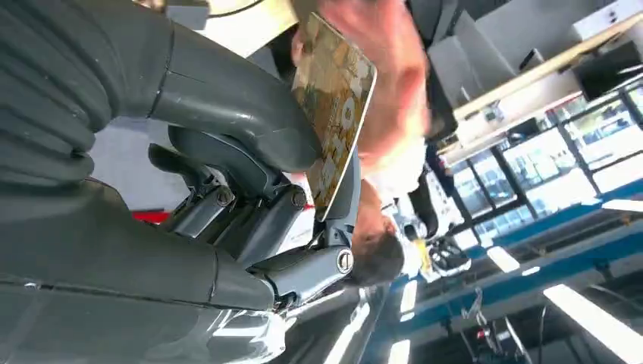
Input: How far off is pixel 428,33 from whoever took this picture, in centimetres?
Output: From the viewpoint of this photo, pixel 428,33 is 117.4cm away.
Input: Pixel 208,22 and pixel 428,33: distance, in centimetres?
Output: From pixel 208,22 to pixel 428,33 it is 89.2cm.
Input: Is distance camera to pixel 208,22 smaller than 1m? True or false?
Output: True.
